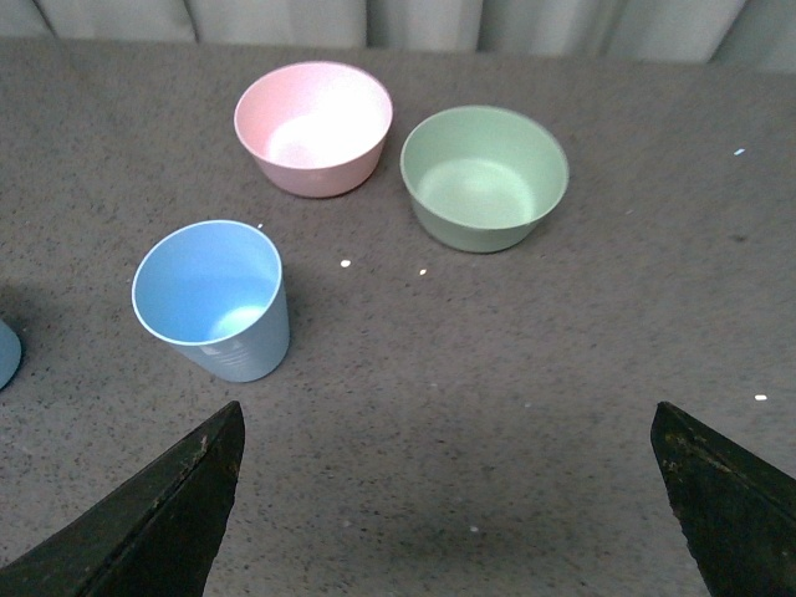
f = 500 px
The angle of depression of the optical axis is 59°.
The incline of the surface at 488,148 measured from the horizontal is 68°.
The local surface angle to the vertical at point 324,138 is 78°.
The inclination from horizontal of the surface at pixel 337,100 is 60°.
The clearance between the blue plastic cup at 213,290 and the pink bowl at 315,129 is 8.5 centimeters.
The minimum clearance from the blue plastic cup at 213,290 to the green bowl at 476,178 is 10.2 centimeters.
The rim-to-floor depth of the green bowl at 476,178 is 4.4 centimeters.
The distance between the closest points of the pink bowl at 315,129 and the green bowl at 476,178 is 1.5 centimeters.
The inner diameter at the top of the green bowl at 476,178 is 11.1 centimeters.
